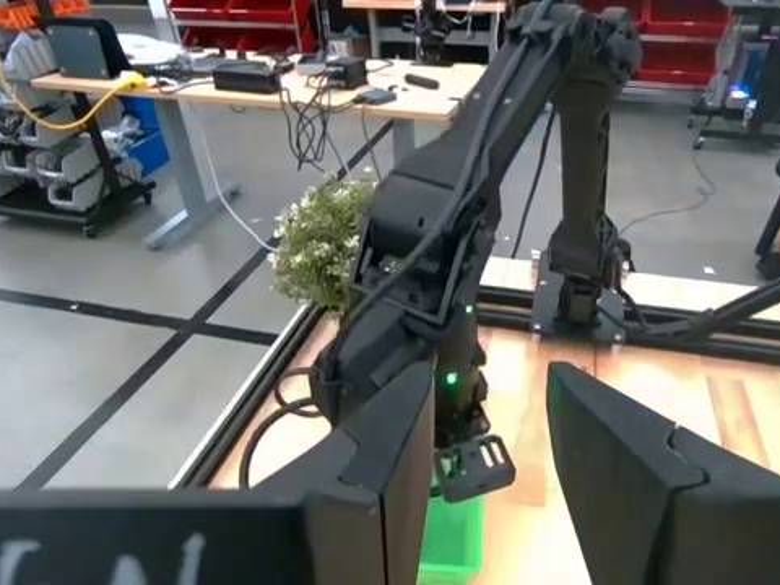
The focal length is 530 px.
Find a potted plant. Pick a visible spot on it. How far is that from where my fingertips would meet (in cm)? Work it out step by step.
Where the fingertips would meet: pixel (493, 389), depth ≈ 11.0 cm
Potted plant: pixel (319, 225), depth ≈ 60.7 cm
Forward = object depth - fingertip depth = 60.7 - 11.0 = 49.7 cm
Right of the fingertips ≈ -15.5 cm
Down from the fingertips ≈ -10.2 cm
Total distance = √(forward² + right² + down²) = √(49.7² + (-15.5)² + (-10.2)²) = 53.1 cm
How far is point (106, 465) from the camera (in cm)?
157.1
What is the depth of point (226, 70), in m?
2.031
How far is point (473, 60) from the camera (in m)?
4.407
